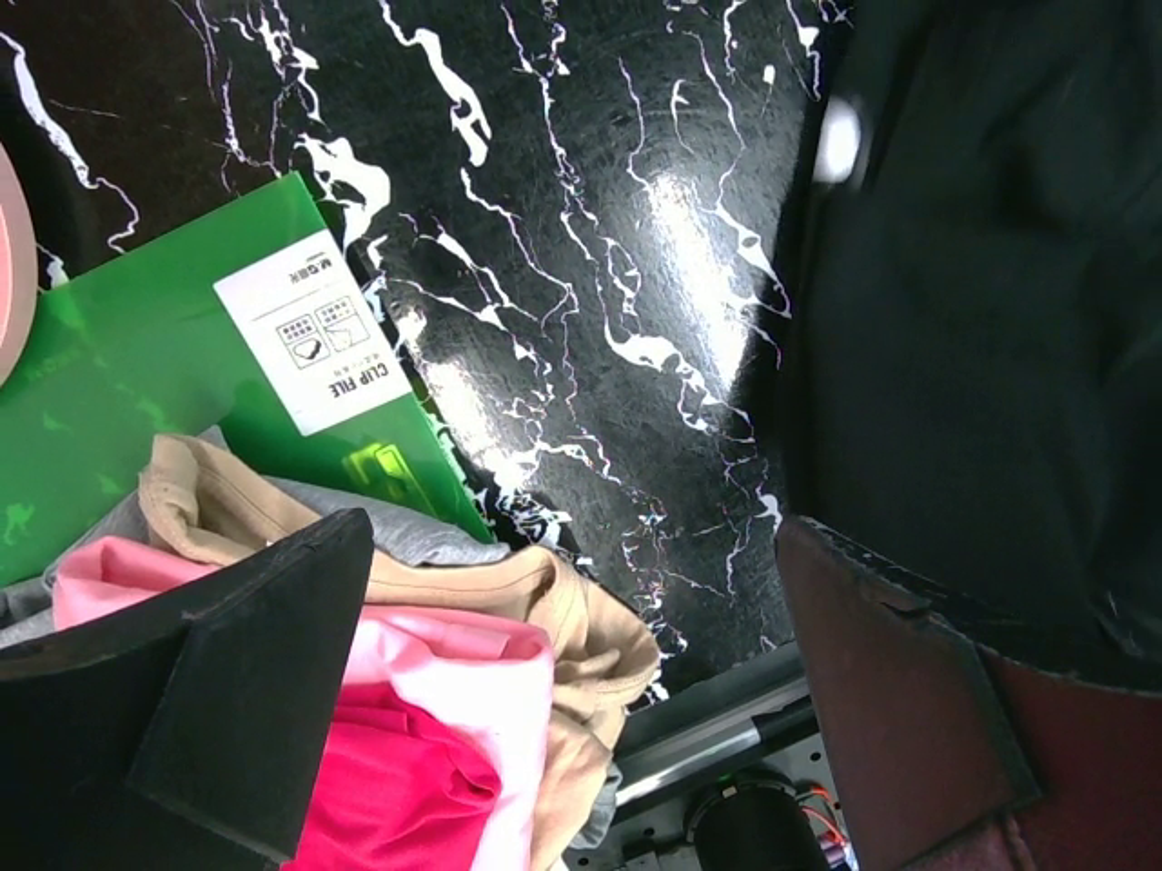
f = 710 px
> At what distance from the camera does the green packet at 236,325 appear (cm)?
about 28.5 centimetres
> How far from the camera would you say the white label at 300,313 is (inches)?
about 11.1 inches
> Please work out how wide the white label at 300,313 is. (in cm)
about 5.2 centimetres
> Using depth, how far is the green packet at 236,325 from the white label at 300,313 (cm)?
about 2.7 centimetres
